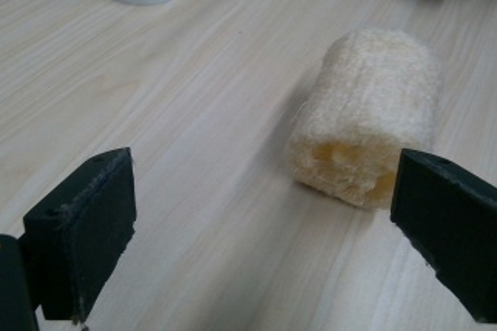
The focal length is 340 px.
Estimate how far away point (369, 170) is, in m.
0.145
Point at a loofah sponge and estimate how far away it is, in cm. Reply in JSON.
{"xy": [368, 113], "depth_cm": 13.6}
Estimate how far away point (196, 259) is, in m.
0.157
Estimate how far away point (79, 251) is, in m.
0.065
